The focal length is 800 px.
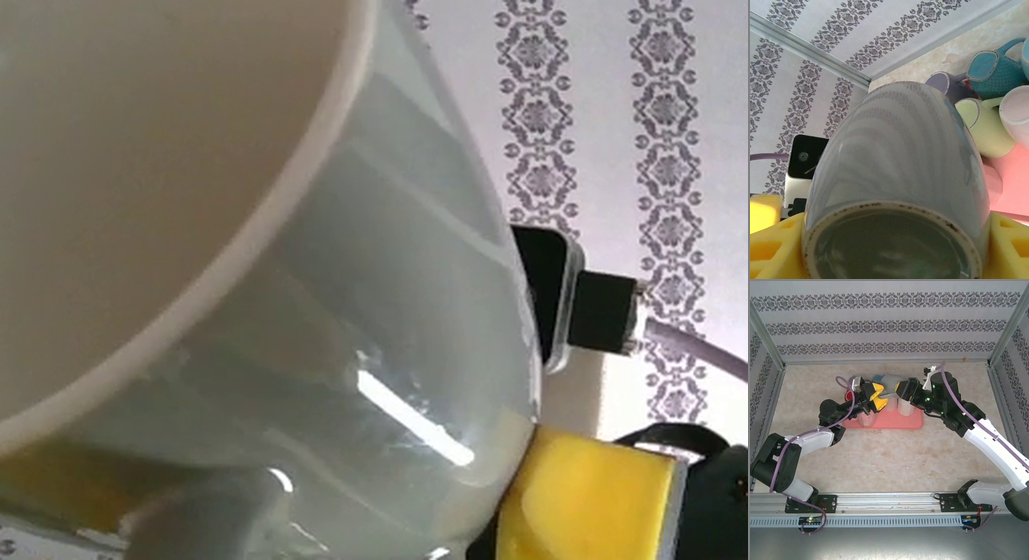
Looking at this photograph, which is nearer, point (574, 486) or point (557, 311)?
point (574, 486)

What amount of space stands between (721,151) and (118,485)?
81.2 cm

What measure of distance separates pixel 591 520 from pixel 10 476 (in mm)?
94

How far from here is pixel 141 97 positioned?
12.7 cm

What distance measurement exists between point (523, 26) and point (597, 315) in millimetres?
565

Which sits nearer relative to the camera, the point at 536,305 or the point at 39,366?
the point at 39,366

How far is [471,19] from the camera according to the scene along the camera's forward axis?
0.723 metres

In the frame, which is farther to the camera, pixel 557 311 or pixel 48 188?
pixel 557 311

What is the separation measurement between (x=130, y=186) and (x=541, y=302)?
0.426 feet

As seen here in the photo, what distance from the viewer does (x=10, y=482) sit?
7.0 cm

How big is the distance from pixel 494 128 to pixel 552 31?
107 millimetres

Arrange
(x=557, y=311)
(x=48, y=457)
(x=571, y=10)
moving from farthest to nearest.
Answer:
(x=571, y=10), (x=557, y=311), (x=48, y=457)

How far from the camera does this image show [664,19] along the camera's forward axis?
758mm

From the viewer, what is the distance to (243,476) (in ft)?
0.261

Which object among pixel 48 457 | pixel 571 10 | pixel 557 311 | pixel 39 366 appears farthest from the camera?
pixel 571 10

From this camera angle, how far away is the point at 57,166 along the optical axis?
0.125 metres

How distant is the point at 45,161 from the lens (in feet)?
0.407

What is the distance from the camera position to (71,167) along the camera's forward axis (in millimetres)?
126

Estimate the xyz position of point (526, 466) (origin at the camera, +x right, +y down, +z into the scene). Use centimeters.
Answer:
(2.6, 3.1, 13.1)

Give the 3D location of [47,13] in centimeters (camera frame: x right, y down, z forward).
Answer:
(-4.7, -3.9, 11.9)

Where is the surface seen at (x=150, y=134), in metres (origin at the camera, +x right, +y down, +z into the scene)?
(-0.036, -0.023, 0.130)

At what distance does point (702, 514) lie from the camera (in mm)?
252
